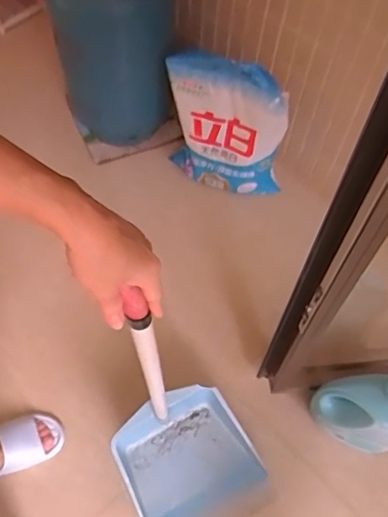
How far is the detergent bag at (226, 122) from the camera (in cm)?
135.3
